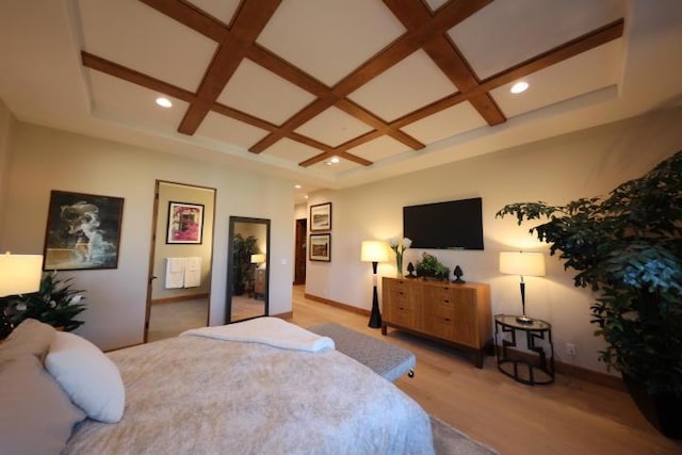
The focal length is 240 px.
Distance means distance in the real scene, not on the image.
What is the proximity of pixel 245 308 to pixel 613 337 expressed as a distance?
443 cm

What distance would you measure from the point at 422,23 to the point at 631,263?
2097mm

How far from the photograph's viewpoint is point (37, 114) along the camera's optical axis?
2.46 m

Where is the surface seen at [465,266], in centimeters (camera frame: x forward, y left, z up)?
(345, -175, -56)

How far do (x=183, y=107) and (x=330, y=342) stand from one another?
2.71m

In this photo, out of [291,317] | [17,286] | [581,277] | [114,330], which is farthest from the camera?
[291,317]

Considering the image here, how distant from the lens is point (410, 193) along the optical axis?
4.18 metres

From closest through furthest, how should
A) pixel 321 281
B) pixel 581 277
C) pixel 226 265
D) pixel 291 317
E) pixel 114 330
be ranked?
1. pixel 581 277
2. pixel 114 330
3. pixel 226 265
4. pixel 291 317
5. pixel 321 281

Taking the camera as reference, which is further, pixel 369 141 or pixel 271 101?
pixel 369 141

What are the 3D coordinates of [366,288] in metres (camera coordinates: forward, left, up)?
(4.80, -0.49, -1.19)

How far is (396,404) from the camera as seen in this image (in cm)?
124

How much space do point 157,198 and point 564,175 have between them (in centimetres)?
505

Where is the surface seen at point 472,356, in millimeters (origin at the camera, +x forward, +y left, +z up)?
(3021, -1625, -1592)

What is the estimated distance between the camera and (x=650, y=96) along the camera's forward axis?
81.7 inches

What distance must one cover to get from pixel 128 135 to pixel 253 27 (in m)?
2.38

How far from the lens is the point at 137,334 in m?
3.14

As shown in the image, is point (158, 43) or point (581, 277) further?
point (581, 277)

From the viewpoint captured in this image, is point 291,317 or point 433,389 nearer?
point 433,389

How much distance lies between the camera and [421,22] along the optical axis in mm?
1567

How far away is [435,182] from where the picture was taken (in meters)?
3.88

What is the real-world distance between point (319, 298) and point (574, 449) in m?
4.57

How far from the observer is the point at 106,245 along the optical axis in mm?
2988

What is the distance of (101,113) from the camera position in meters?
2.57
